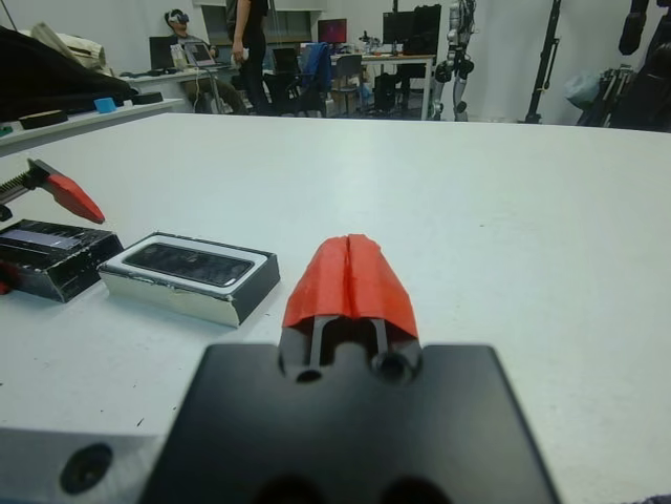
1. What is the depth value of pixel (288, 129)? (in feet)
approx. 2.0 ft
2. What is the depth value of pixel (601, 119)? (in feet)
approx. 5.2 ft
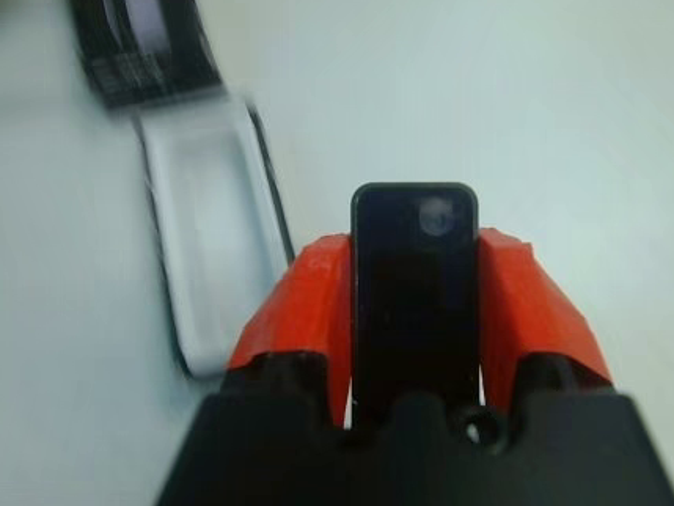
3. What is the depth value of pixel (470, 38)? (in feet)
approx. 0.8 ft
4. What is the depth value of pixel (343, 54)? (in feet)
approx. 0.8 ft
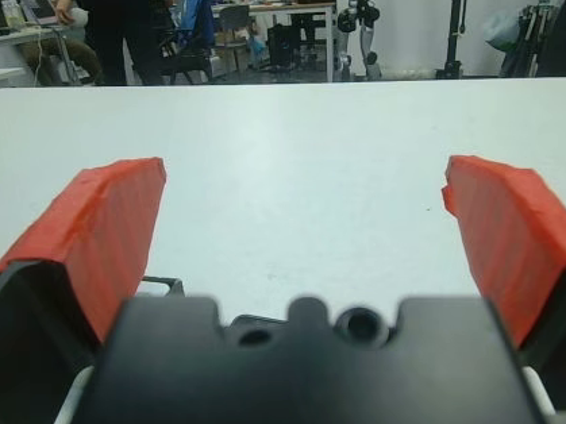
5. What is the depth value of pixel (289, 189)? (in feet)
approx. 1.1 ft
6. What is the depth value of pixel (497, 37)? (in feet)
approx. 6.3 ft
